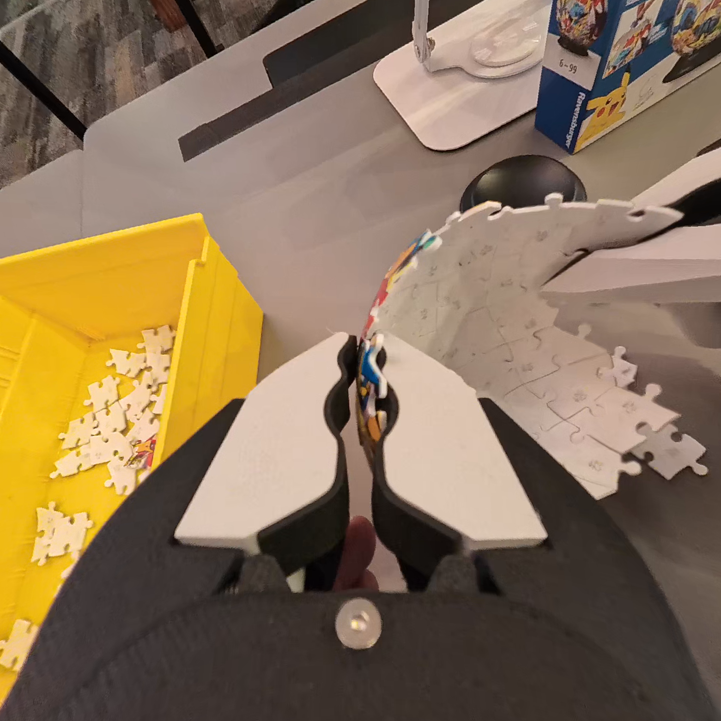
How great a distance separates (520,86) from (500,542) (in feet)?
1.335

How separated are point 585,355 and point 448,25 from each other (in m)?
0.408

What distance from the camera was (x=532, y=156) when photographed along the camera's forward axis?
29.1cm

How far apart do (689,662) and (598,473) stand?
0.412 ft

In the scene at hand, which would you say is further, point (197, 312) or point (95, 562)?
point (197, 312)

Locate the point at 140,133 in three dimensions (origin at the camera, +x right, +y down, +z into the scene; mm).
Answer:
(-284, -292, 487)

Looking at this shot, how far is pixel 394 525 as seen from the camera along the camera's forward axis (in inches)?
2.75

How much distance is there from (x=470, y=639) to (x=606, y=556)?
0.029 m

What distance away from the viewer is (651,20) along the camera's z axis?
0.751ft

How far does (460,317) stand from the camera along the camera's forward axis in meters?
0.185

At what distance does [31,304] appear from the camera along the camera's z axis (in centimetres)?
31.2

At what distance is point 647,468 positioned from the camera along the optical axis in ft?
0.678

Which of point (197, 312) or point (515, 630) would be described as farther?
point (197, 312)

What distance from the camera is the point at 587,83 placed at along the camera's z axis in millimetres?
253

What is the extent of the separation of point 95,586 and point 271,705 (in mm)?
34

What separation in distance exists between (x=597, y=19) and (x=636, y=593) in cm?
30.9

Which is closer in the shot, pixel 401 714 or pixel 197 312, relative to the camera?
pixel 401 714

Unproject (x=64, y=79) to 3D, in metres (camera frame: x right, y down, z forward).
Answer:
(-1.770, -1.679, 2.266)

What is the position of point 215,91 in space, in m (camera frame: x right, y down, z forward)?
(-0.183, -0.340, 0.477)

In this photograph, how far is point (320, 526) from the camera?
0.069m

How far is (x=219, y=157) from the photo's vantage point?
0.423 m
